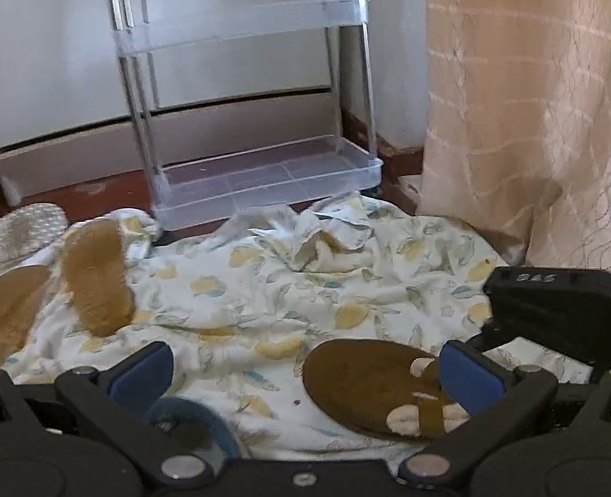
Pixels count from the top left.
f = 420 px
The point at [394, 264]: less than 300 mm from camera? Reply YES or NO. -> NO.
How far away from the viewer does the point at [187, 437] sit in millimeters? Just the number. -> 265
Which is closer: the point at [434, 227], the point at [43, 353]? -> point at [43, 353]
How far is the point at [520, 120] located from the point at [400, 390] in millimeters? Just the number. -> 336
